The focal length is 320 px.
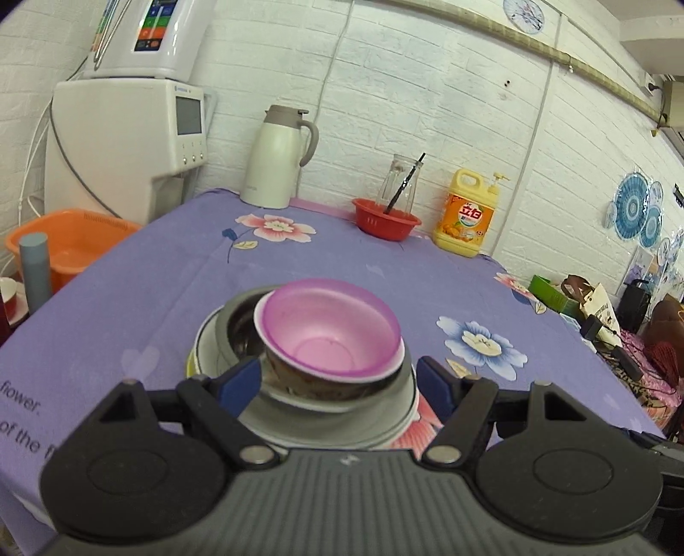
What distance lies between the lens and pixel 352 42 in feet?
2.288

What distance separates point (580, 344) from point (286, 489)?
67.6 cm

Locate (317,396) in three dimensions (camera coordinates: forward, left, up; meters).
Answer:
(0.180, 0.021, -0.066)

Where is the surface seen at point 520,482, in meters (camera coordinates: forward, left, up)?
(0.047, -0.032, -0.038)

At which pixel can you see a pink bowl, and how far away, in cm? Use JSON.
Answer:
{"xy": [331, 327], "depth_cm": 26.4}

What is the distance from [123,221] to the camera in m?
0.600

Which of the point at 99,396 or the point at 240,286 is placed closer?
the point at 99,396

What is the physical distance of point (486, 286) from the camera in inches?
26.46

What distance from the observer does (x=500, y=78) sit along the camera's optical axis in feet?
2.486

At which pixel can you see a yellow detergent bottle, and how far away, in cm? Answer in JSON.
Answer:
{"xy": [466, 214], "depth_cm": 82.6}

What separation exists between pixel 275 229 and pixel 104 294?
380 mm

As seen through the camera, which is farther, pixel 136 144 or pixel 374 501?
pixel 136 144

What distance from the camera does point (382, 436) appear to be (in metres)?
0.188

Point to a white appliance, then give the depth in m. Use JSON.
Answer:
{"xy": [128, 146], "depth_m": 0.541}

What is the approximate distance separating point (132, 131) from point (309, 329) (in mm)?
652

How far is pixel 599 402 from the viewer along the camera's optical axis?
0.347 meters

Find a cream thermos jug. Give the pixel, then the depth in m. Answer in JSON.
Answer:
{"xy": [278, 158], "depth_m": 0.701}

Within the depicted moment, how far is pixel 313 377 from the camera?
183 millimetres

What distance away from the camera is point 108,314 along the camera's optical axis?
0.246 m

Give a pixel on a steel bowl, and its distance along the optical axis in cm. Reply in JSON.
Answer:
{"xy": [240, 325], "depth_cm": 22.7}

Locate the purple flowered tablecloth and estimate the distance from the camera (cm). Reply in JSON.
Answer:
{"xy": [342, 257], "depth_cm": 57.2}

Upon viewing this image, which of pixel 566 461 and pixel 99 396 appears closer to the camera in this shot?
pixel 566 461

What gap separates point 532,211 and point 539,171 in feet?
0.464
